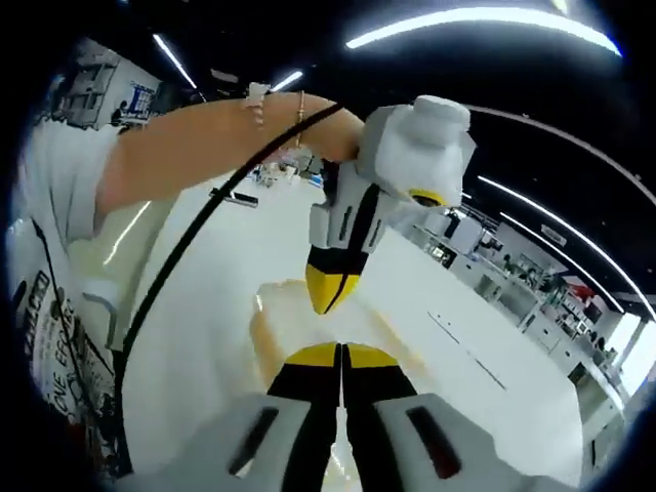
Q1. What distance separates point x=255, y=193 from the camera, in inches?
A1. 30.8 inches

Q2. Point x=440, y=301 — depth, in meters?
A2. 0.595 meters

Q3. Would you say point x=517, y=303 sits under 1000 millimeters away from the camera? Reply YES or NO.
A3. NO

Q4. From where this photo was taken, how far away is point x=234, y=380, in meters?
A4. 0.162 meters

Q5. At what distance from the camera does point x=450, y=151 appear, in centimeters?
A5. 11.8 centimeters

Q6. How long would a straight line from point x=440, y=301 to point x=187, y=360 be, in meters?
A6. 0.637 meters

